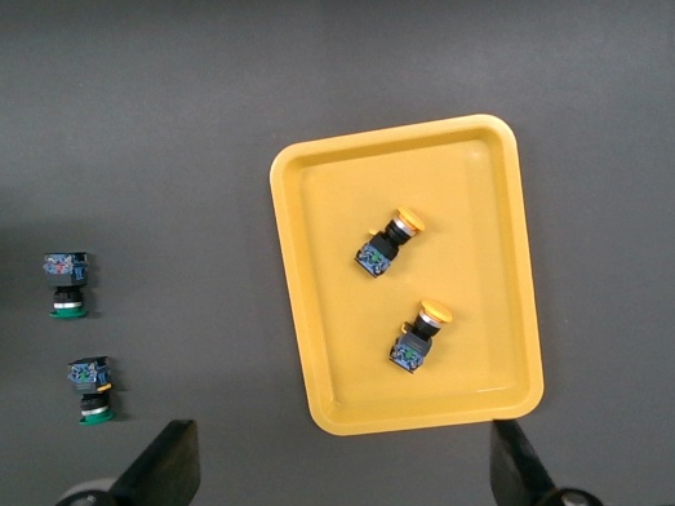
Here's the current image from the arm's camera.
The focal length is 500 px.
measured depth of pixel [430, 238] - 56 cm
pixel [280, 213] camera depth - 55 cm
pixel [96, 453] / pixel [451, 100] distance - 63 cm
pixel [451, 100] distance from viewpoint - 54 cm
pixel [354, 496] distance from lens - 61 cm
